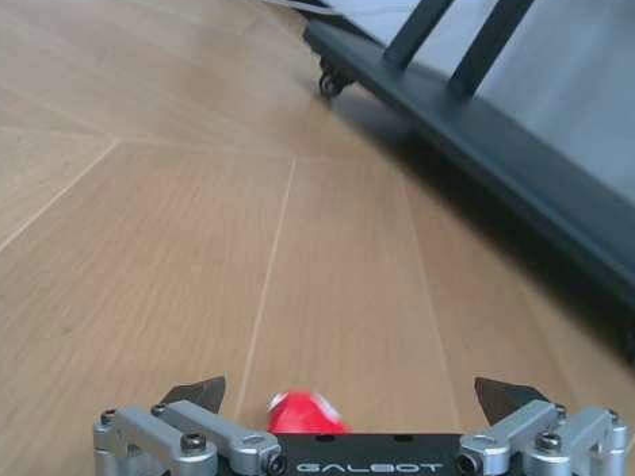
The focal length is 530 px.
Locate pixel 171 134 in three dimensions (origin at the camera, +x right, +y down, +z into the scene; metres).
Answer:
(-0.129, -0.091, 0.478)

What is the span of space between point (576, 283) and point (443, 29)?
694mm

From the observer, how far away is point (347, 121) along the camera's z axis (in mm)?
795

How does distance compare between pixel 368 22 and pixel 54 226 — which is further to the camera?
pixel 368 22

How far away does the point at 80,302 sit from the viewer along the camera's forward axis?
271 millimetres

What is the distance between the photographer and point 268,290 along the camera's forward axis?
0.356 metres

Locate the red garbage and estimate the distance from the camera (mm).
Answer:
(305, 413), 225 mm

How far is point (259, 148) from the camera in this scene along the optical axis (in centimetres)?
55.2

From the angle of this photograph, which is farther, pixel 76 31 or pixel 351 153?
pixel 351 153

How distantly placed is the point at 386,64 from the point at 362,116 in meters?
0.087

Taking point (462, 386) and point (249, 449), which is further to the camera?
point (462, 386)

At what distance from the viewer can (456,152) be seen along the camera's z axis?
0.634 meters

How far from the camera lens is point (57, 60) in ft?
1.615

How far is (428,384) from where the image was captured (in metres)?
0.352

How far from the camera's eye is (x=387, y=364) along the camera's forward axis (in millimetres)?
350

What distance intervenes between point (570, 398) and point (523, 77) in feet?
2.559

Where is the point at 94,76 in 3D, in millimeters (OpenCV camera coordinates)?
(-207, -150, 504)

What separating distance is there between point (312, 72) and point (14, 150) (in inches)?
26.38
